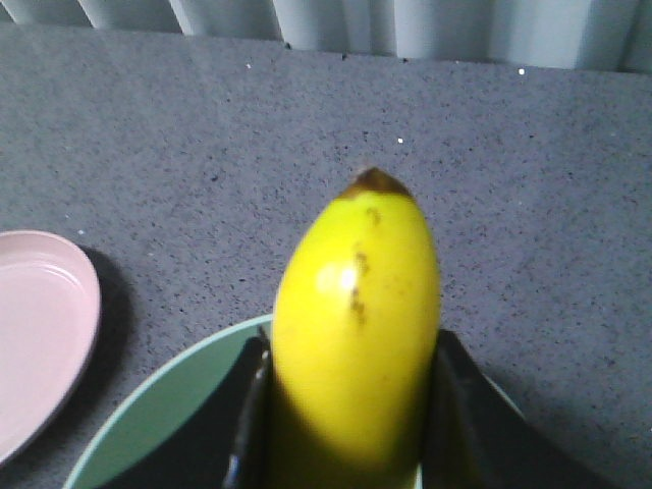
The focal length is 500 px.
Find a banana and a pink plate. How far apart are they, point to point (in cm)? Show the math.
Banana: pixel (357, 320), depth ≈ 8.5 cm
Pink plate: pixel (48, 279), depth ≈ 39.2 cm
Offset in the image plane ≈ 22.5 cm
Depth offset = 39.2 - 8.5 = 30.7 cm
Distance = √(offset in the image plane² + depth offset²) = √(22.5² + 30.7²) = 38.1 cm
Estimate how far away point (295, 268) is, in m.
0.096
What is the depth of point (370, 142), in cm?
43.9
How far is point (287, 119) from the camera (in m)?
0.477
